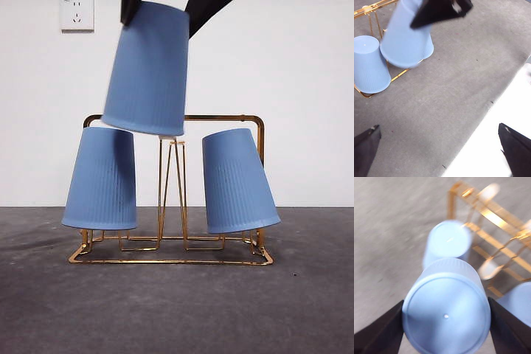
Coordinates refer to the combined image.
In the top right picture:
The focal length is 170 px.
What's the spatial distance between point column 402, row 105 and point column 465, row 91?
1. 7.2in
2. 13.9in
1
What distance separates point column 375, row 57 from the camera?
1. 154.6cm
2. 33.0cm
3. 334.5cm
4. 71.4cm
2
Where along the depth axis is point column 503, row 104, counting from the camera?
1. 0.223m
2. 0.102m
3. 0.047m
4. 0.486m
4
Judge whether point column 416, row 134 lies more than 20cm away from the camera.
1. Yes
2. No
1
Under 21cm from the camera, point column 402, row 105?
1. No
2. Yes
1
